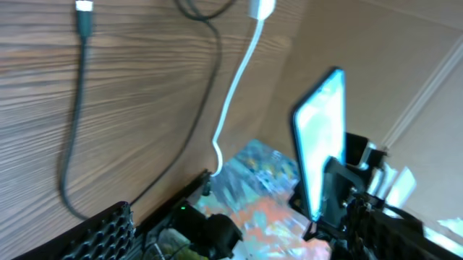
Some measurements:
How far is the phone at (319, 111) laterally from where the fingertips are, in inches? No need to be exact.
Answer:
right 3 in
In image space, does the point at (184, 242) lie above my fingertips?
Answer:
no
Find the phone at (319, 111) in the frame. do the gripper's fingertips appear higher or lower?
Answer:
lower
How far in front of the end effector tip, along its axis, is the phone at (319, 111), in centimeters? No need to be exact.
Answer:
11 cm
